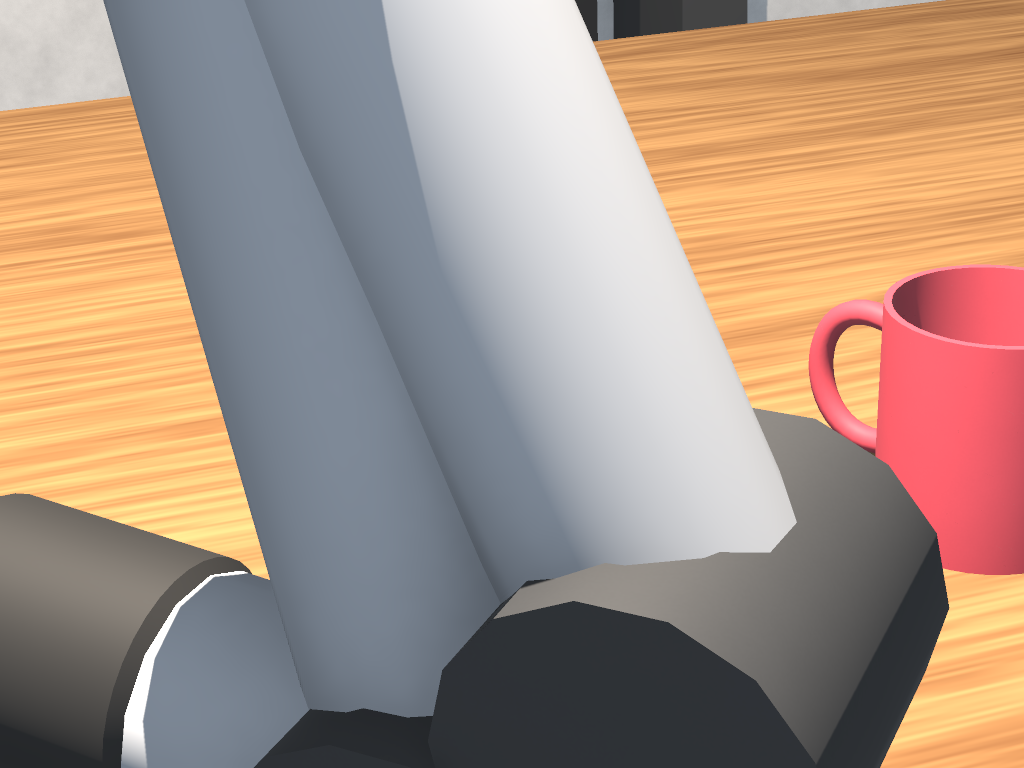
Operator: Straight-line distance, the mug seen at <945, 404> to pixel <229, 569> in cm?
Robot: 33.2 centimetres
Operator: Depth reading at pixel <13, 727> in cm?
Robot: 39.9 centimetres
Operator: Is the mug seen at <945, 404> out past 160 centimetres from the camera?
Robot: No
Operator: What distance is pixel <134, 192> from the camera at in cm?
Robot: 112.7 centimetres
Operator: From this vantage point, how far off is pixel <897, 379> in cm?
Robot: 67.8 centimetres
